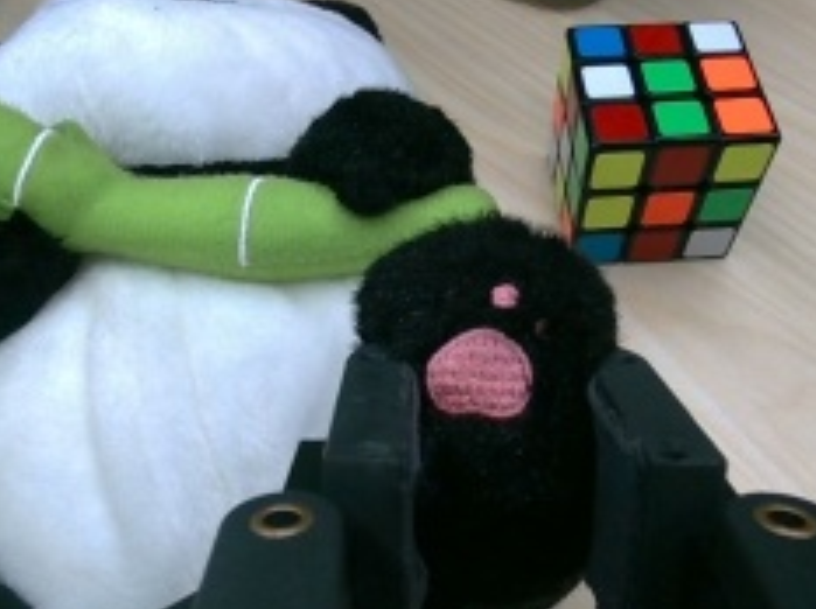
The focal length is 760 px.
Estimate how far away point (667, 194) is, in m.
0.235
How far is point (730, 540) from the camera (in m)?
0.068
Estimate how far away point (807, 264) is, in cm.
26.4
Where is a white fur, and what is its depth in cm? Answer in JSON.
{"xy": [124, 421], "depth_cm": 11.4}
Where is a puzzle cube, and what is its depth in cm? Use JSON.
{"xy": [667, 127], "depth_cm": 22.1}
